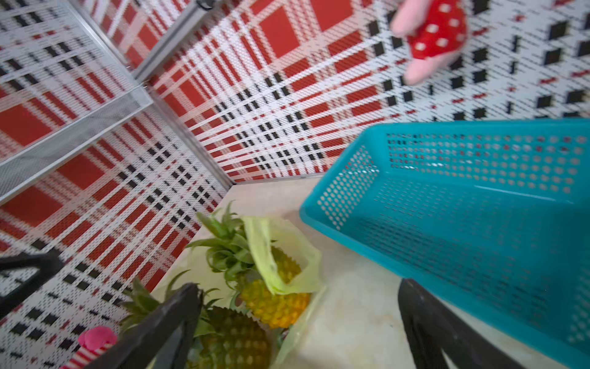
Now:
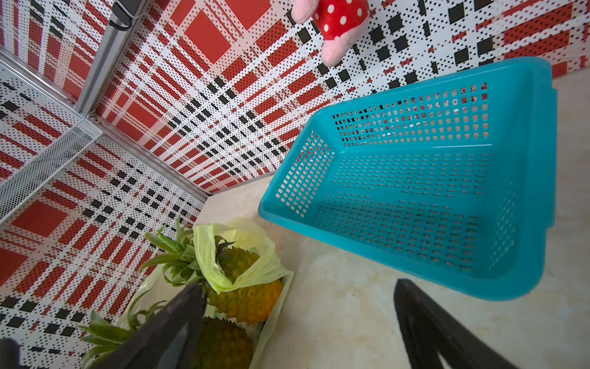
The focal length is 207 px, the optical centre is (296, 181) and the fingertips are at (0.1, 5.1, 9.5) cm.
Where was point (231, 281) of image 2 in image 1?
[285, 284]
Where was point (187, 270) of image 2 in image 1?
[231, 259]
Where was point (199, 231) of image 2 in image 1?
[252, 222]
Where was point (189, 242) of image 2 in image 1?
[237, 231]
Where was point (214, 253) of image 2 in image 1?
[269, 250]
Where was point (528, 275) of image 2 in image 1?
out of view
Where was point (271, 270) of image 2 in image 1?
[315, 279]
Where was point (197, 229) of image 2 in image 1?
[249, 220]
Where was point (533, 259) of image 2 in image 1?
out of view
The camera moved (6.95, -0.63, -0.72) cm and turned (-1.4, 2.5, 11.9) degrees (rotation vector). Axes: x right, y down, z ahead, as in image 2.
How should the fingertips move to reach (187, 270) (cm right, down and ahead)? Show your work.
Match in image 1: (231, 259)
Lens distortion: small
With the camera's turn undone = (231, 259) rotated by (1.4, -2.5, -11.9) degrees = (239, 267)
Parallax in x = 239 - 187 = 52 px
Pixels from centre = 239 - 296 = -57 px
Depth = (focal length × move right - pixels from centre × move ahead) / parallax = (207 × 6.95 - (-57) × (-0.72)) / 52 = (1438.65 - 41.04) / 52 = 1397.61 / 52 = 26.9 cm
Right of the camera ≈ -14.3 cm
Down from the camera ≈ 10.8 cm
From the fingertips = (right, down, depth) - fingertips = (-14.3, 10.8, 26.9) - (0.1, 5.1, 9.5) = (-14.4, 5.7, 17.4) cm
Between the fingers? no
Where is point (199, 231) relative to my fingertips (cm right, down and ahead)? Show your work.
Match in image 1: (252, 222)
Lens distortion: small
With the camera's turn undone = (252, 222) rotated by (1.4, -2.5, -11.9) degrees = (252, 226)
Parallax in x = 252 - 199 = 53 px
Pixels from centre = 252 - 296 = -44 px
Depth = (focal length × move right - pixels from centre × move ahead) / parallax = (207 × 6.95 - (-44) × (-0.72)) / 53 = (1438.65 - 31.68) / 53 = 1406.97 / 53 = 26.5 cm
Right of the camera ≈ -12.6 cm
Down from the camera ≈ 6.0 cm
From the fingertips = (right, down, depth) - fingertips = (-12.6, 6.0, 26.5) - (0.1, 5.1, 9.5) = (-12.7, 0.9, 17.0) cm
Between the fingers? no
